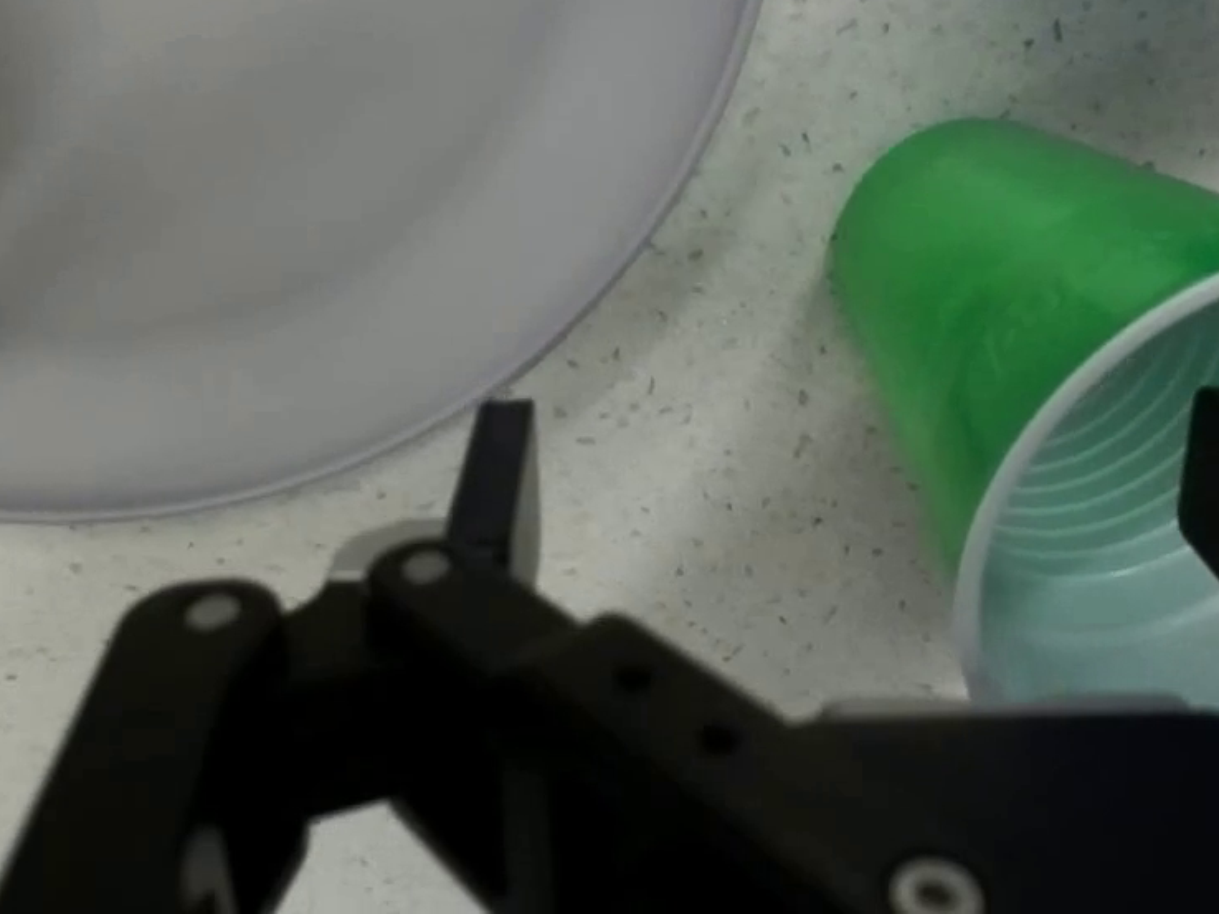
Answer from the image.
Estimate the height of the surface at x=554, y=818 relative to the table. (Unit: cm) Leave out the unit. 16.9
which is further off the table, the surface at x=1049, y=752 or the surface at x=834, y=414 surface at x=1049, y=752
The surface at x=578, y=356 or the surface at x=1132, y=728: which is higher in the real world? surface at x=1132, y=728
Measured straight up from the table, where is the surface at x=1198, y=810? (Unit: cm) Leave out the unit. 18.2
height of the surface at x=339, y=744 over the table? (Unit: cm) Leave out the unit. 15.0
